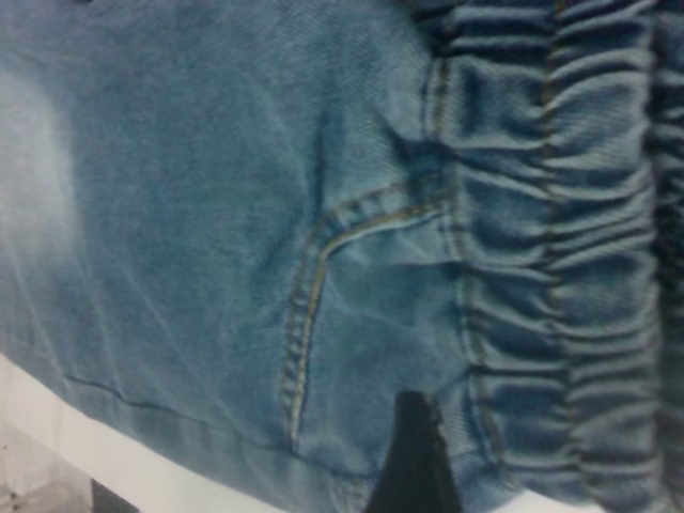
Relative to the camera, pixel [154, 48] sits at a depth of 8.8in.
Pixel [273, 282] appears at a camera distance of 8.1in.
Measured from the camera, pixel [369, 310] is 6.8in away.
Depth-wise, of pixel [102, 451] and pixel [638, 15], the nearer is pixel [638, 15].
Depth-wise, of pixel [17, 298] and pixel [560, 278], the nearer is pixel [560, 278].
